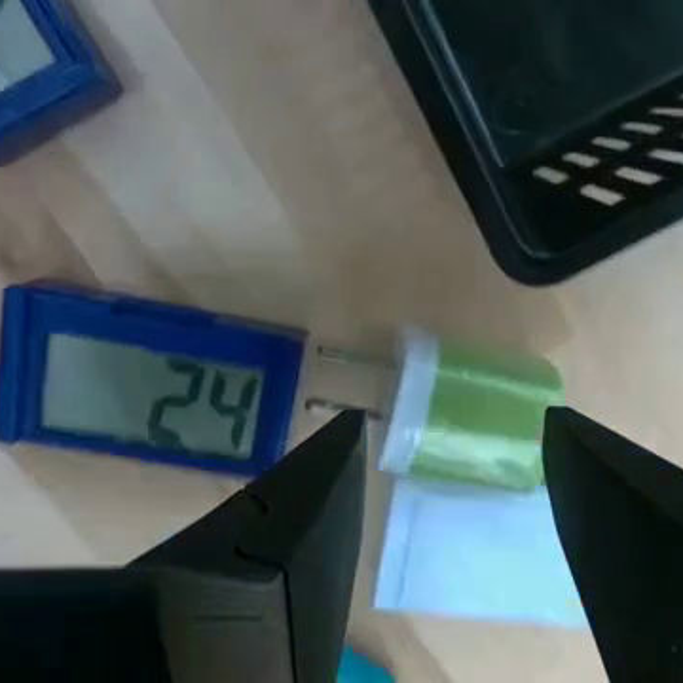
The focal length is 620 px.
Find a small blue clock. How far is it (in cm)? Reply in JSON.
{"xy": [137, 378], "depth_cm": 13.8}
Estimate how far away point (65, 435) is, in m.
0.137
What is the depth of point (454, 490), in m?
0.148
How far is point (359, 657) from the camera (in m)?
0.166
